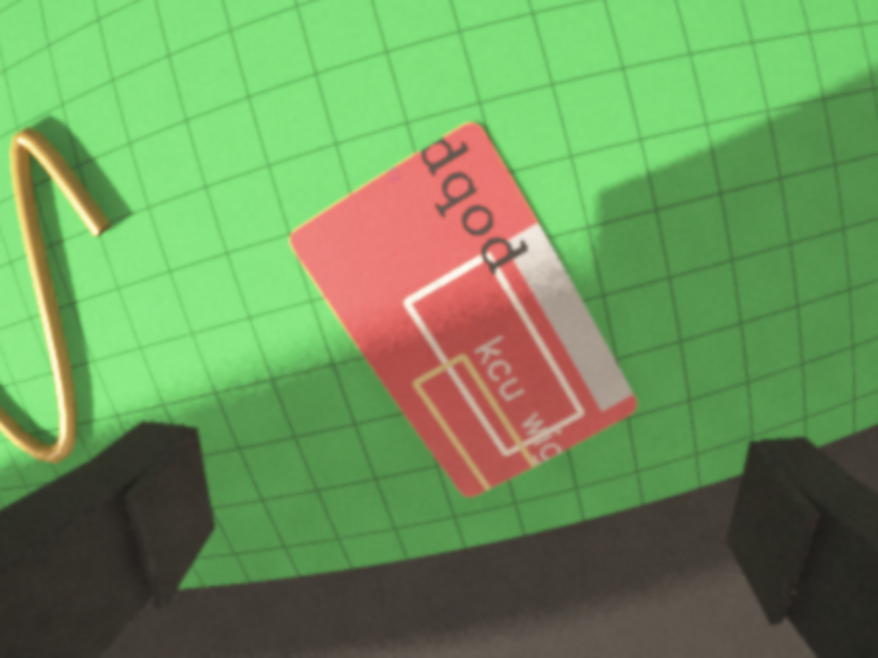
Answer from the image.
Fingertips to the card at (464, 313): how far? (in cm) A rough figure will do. 6 cm
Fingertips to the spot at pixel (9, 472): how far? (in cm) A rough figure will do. 17 cm
